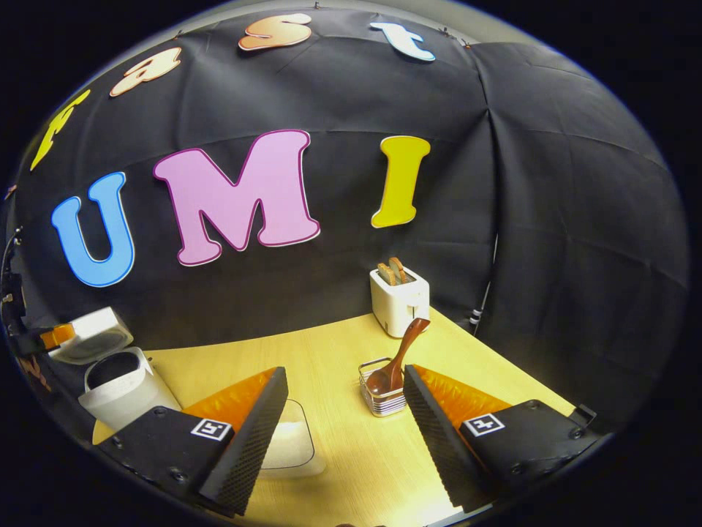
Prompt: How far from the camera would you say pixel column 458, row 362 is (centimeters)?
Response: 48.1

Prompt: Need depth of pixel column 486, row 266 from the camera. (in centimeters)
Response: 75.5

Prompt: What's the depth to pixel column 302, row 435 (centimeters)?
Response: 29.8

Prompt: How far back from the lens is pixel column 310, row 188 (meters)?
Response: 0.519

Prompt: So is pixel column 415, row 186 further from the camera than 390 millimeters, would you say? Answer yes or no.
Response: yes

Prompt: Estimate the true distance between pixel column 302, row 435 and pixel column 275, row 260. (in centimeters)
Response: 45.2

